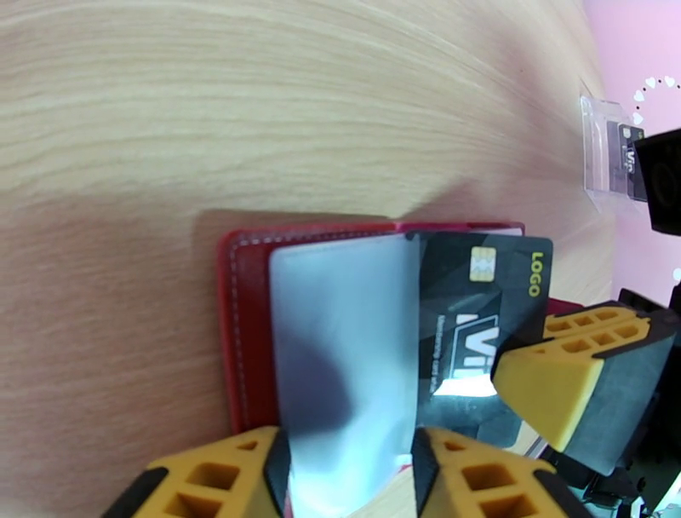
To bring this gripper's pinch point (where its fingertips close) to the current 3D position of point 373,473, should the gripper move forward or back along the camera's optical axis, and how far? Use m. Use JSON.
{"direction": "forward", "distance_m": 0.023}

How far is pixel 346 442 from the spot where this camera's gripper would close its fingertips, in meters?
0.01

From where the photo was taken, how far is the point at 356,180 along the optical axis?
102 millimetres

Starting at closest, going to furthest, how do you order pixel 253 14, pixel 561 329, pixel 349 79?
pixel 253 14 → pixel 349 79 → pixel 561 329

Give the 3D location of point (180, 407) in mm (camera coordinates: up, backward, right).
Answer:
(-35, -76, -40)

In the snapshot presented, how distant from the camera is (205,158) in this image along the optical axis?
7.4 centimetres

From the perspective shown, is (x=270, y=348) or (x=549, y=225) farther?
(x=549, y=225)

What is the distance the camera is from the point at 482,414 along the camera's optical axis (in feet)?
0.39

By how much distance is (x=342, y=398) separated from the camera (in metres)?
0.10

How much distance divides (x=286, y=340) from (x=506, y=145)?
0.477 feet

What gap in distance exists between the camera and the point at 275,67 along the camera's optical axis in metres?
0.08

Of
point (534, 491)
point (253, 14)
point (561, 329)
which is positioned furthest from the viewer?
point (561, 329)

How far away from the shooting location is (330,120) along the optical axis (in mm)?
94

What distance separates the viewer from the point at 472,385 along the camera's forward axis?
119 millimetres

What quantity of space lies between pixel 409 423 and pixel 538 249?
7.7 centimetres

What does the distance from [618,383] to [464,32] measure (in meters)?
0.16

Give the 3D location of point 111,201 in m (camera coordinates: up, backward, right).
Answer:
(0.014, -0.062, -0.049)

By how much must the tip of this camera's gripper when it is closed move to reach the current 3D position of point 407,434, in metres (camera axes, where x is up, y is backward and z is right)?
(-0.014, -0.032, 0.022)

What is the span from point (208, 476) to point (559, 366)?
104mm

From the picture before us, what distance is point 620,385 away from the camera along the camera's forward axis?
0.08 meters

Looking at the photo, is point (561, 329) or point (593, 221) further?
point (593, 221)

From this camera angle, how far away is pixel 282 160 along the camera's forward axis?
8.7 cm

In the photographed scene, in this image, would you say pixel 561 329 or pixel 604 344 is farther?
pixel 561 329

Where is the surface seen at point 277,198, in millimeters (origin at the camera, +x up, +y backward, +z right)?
(17, -87, -16)

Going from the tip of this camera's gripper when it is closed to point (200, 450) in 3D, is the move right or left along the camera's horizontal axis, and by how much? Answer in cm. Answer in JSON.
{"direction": "left", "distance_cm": 3.6}

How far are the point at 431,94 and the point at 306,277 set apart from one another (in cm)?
8.4
